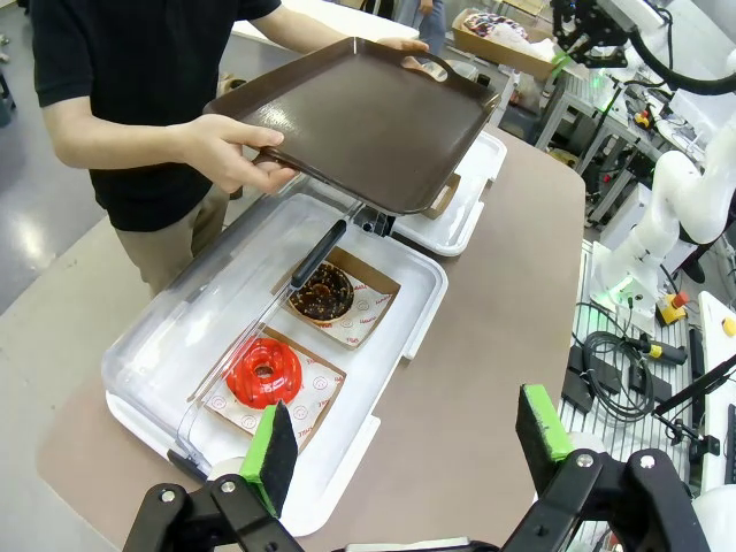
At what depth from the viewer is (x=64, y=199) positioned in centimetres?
163.9

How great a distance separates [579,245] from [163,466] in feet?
2.837

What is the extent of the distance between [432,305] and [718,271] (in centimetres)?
359.3

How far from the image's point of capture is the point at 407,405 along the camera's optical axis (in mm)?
533

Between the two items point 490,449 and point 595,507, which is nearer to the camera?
point 595,507

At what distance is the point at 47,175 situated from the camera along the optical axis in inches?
67.01

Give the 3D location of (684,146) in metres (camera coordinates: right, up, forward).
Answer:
(1.741, 0.739, 1.714)

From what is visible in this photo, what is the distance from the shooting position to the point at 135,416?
0.425 m

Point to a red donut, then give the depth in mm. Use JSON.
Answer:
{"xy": [261, 372], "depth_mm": 485}

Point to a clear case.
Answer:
[197, 332]

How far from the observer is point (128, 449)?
1.343 feet

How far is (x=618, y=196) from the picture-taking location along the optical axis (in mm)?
2304

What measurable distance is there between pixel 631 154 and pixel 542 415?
8.484ft

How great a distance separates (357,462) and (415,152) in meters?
0.396

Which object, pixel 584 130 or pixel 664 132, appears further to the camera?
pixel 584 130

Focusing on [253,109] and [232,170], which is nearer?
[232,170]

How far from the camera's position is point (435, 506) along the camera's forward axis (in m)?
0.460

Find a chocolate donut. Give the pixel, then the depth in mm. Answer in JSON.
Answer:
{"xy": [323, 290], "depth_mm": 578}

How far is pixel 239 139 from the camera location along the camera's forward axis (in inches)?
16.32

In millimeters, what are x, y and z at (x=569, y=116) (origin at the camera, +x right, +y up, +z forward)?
(1622, 1316, 2871)
